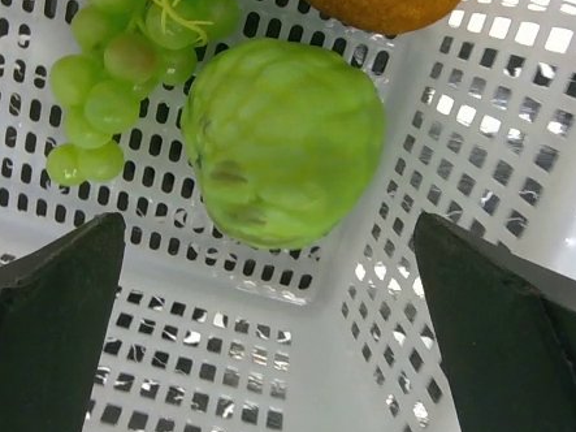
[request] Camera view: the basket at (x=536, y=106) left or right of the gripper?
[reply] The answer is right.
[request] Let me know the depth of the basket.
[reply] Its depth is about 14.5cm.
